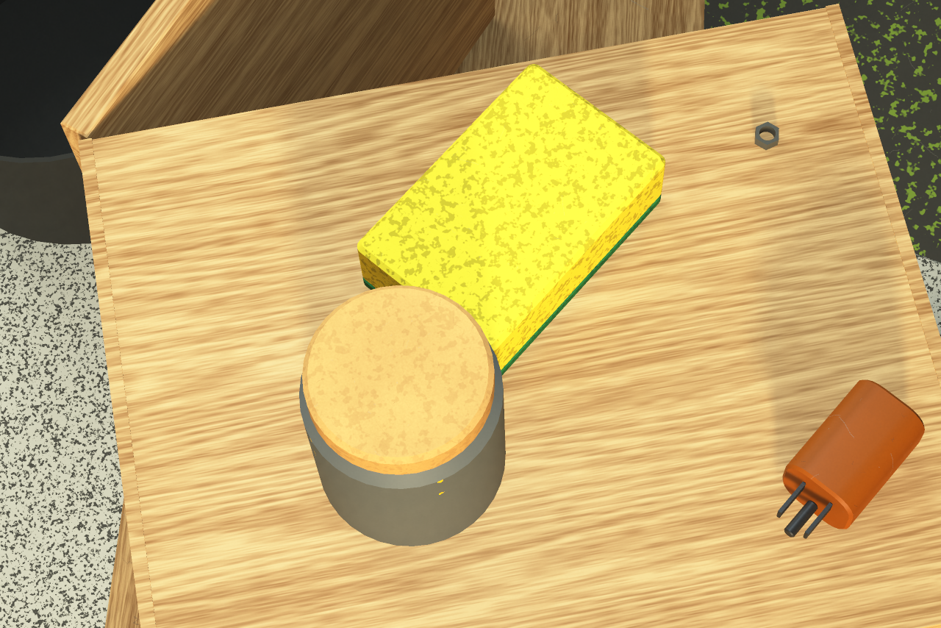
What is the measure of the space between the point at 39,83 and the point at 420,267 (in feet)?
1.863

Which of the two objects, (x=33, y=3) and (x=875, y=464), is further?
(x=33, y=3)

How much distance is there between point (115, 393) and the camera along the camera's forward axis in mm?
823

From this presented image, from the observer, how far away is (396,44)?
116.5cm

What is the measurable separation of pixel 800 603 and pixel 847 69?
0.774 ft

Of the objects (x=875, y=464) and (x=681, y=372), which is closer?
(x=875, y=464)

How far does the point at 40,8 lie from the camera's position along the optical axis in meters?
1.315

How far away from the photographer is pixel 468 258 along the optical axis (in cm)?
80.3

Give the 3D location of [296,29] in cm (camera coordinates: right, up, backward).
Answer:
(-8.7, 14.2, -102.0)

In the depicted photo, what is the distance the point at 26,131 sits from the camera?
50.39 inches

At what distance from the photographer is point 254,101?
1018 mm

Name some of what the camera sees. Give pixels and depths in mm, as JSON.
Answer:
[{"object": "nut", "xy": [770, 129], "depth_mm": 859}, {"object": "plug", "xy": [850, 457], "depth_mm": 770}]

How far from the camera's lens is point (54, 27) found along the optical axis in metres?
1.309

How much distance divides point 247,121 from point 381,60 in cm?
29.4

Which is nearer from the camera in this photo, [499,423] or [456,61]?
[499,423]

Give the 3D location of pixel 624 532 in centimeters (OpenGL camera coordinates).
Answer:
(6.0, -8.5, -79.5)

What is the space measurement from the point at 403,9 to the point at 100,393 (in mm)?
292

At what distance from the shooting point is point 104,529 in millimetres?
1181
